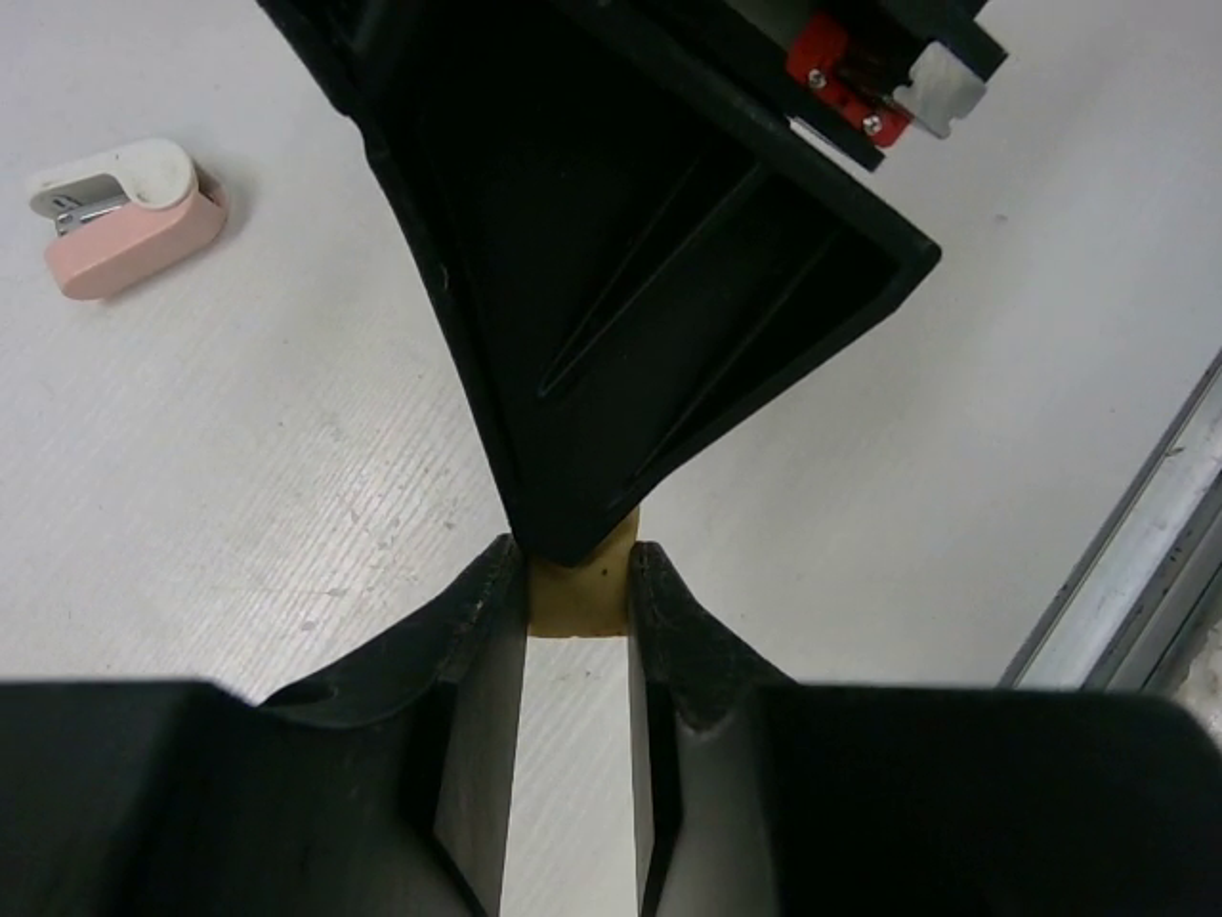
The real width of the pink stapler is roughly 2 inches.
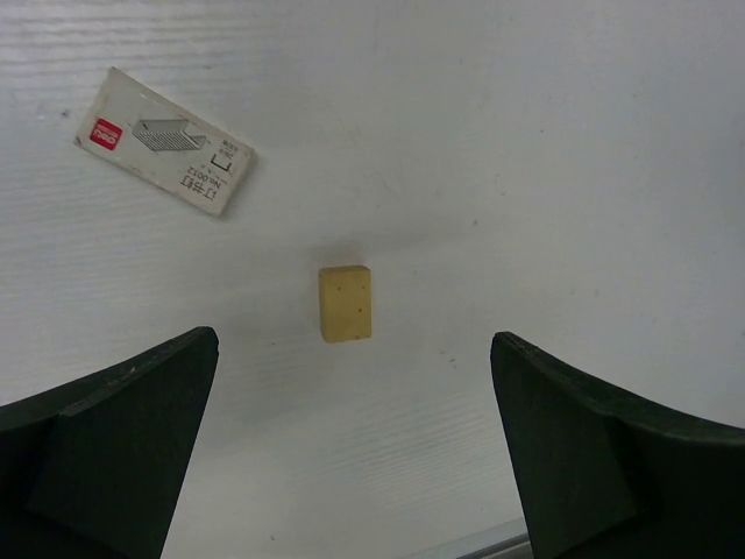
The real width of the small tan eraser is roughly 1 inch.
